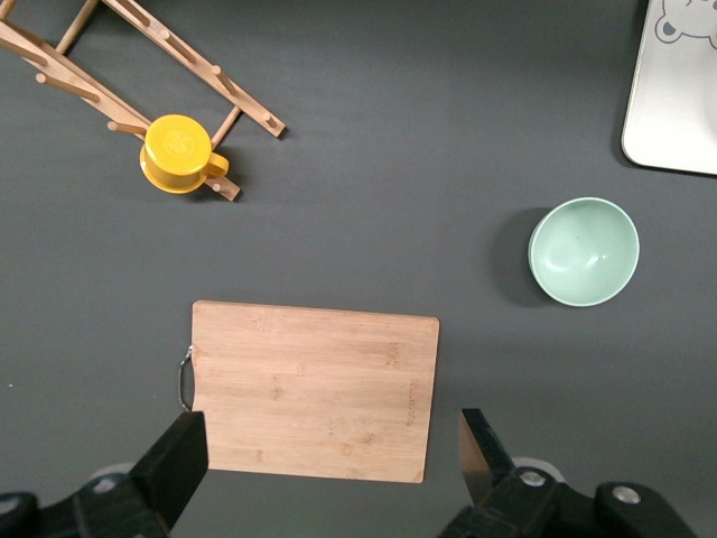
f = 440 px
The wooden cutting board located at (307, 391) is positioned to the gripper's left.
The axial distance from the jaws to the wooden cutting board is 16.6 inches.
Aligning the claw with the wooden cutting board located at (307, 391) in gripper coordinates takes 2.6 inches to the left and 5.4 inches down.
